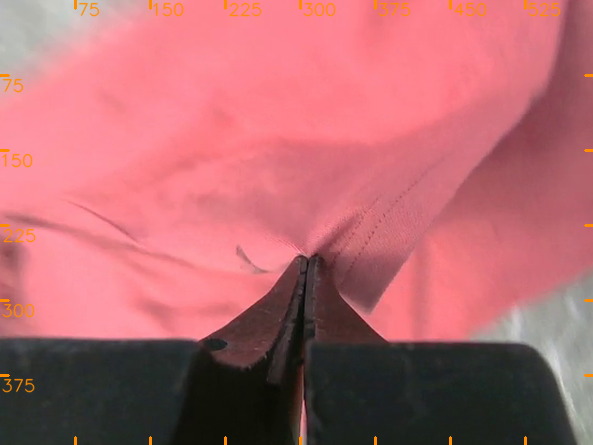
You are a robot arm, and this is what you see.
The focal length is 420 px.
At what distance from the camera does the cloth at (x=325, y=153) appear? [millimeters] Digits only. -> 259
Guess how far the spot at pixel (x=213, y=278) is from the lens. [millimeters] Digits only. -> 312
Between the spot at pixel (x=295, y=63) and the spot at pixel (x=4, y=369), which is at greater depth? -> spot at pixel (x=295, y=63)
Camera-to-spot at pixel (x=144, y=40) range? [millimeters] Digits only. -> 304
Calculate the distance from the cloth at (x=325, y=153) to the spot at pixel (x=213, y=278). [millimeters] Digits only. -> 125
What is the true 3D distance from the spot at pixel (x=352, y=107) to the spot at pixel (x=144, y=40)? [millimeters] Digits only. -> 164
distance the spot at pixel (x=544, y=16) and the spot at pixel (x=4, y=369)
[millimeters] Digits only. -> 233
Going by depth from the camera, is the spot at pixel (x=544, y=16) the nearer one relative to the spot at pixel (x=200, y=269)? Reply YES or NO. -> YES
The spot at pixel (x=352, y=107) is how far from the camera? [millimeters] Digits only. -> 246
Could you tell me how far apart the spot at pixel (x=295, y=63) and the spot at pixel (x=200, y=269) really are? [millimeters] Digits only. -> 159
